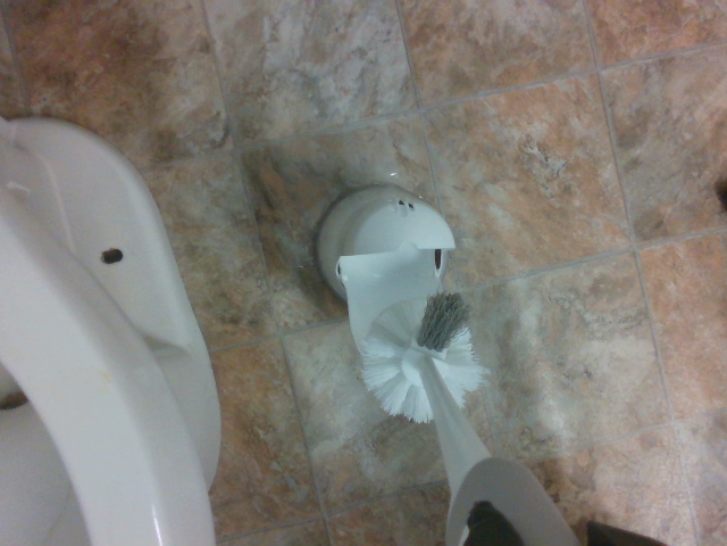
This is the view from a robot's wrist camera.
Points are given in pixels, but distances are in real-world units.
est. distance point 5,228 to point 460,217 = 48 centimeters.
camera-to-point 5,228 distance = 35 centimeters.
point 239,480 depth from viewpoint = 73 centimeters.
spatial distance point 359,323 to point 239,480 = 25 centimeters.
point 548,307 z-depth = 75 centimeters.
